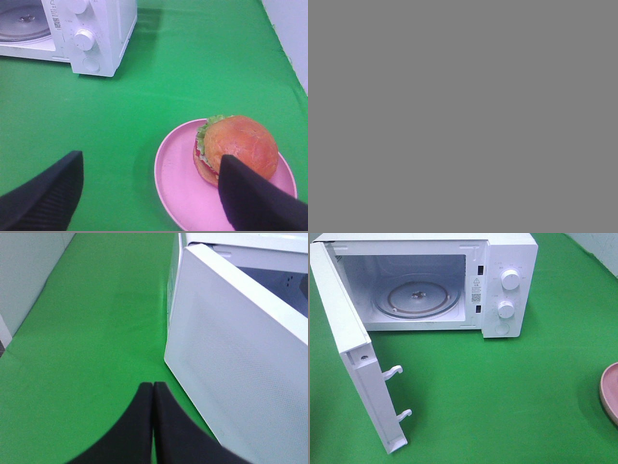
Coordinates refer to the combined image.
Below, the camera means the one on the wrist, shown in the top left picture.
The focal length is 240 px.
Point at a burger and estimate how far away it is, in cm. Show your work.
Pixel: (236, 148)
Edges: (193, 154), (276, 144)
Size in pixels = sqrt((276 - 193)^2 + (154 - 144)^2) = 84 px
Actual size: about 11.2 cm
Depth = focal length * actual size / size in pixels = 240 * 11.2 / 84 = 32.0 cm
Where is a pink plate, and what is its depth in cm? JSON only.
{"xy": [178, 181], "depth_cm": 36.7}
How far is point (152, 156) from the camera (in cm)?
40.8
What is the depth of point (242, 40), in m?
0.683
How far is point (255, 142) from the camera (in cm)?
30.8
